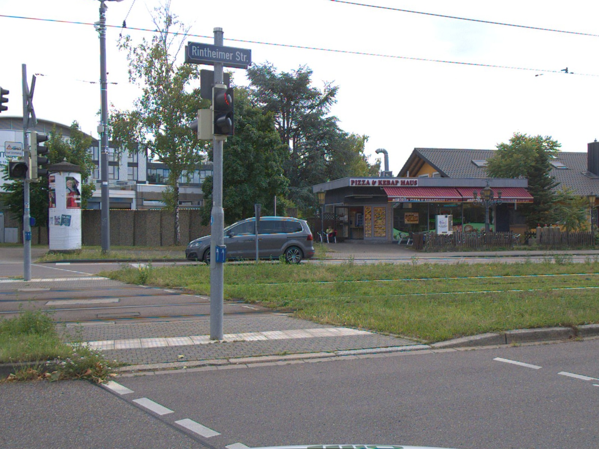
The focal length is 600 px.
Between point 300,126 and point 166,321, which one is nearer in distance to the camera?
point 166,321

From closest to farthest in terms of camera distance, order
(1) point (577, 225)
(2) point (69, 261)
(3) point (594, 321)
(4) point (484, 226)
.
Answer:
(3) point (594, 321), (2) point (69, 261), (1) point (577, 225), (4) point (484, 226)

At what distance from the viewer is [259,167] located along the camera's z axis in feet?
107

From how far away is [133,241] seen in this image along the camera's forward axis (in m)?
40.5

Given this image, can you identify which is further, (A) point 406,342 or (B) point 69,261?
(B) point 69,261

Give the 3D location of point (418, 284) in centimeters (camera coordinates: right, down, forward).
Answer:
(278, 135, 1406)

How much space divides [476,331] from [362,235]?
33767 mm

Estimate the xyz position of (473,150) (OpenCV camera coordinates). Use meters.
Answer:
(14.77, -6.00, 50.90)

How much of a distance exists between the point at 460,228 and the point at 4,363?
35.3 metres

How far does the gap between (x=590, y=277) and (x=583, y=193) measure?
30056 mm

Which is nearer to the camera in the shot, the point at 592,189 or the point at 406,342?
the point at 406,342

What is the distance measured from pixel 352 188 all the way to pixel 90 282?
24627 mm

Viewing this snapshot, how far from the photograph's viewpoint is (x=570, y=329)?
25.0 feet

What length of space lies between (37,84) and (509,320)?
12828mm

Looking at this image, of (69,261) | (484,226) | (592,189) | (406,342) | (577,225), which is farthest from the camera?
(592,189)

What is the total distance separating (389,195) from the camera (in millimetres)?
35734

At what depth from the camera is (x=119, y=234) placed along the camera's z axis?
4102cm

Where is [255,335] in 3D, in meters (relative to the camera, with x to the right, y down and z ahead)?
(-0.56, 1.34, 7.70)

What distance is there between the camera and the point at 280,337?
763 cm

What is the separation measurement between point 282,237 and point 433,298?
1133 cm

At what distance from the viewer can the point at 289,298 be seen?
37.1 feet

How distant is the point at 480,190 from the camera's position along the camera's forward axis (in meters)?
37.6

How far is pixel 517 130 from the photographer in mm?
39693
